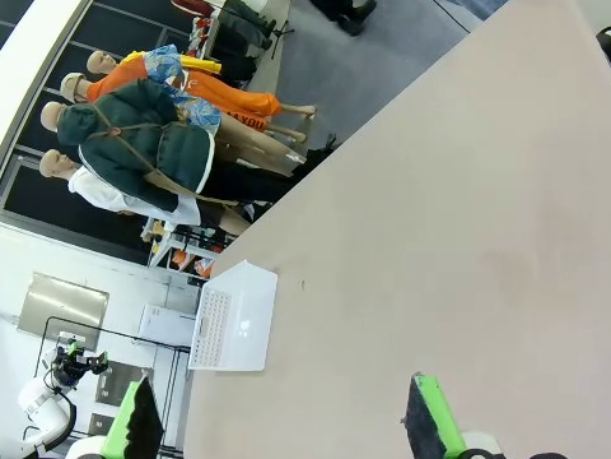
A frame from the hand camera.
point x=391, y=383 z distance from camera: 51.9 cm
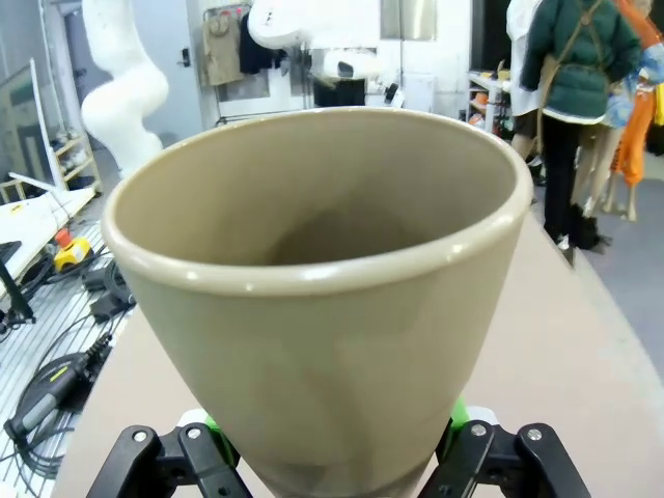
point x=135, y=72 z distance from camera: 63.1 cm
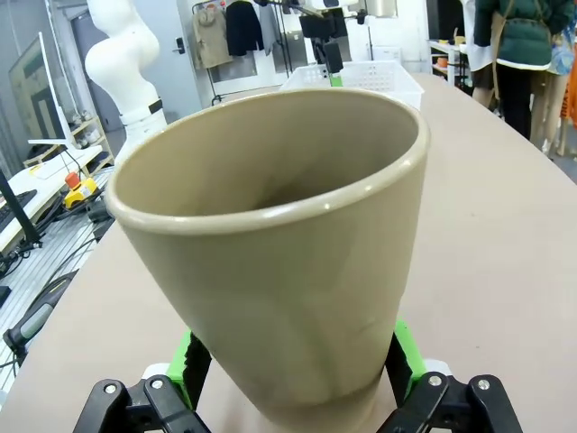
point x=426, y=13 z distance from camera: 295.1 cm
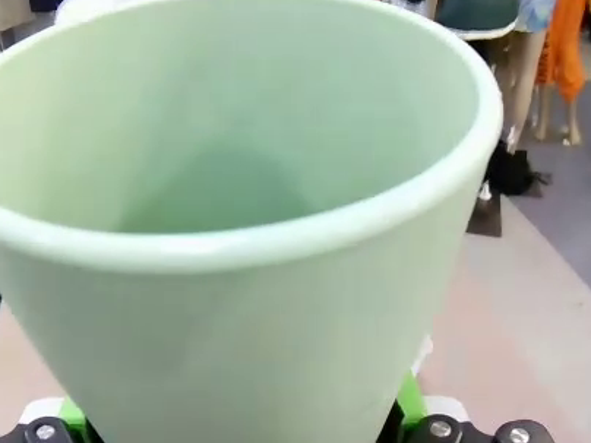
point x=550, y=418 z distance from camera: 45.8 cm
